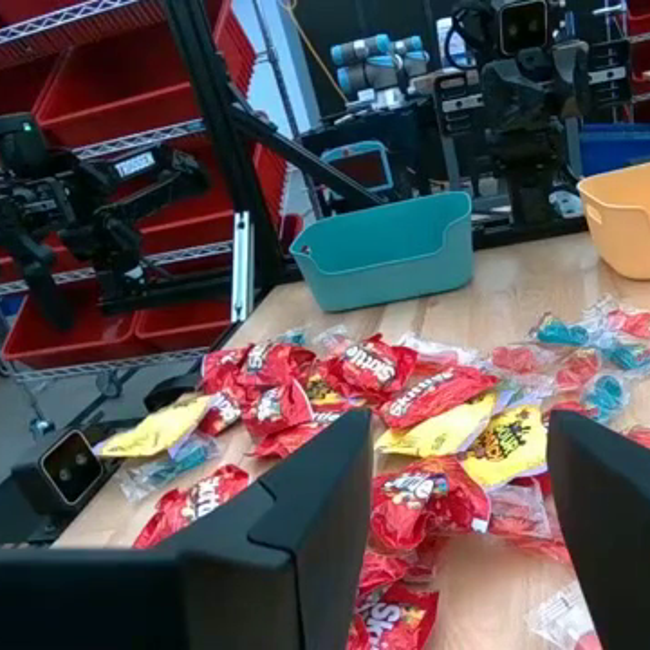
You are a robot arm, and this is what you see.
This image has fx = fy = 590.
> Could you tell me how long the teal bin @ 412,259 is in the real world?
A: 70 mm
B: 114 mm
C: 43 mm
D: 185 mm
D: 185 mm
> At what distance from the camera does the teal bin @ 412,259 appear?
A: 155 mm
B: 307 mm
C: 608 mm
D: 1206 mm
C: 608 mm
> dist the teal bin @ 412,259 to the yellow packet @ 139,443?
A: 164 mm
B: 46 mm
C: 87 mm
D: 310 mm
D: 310 mm
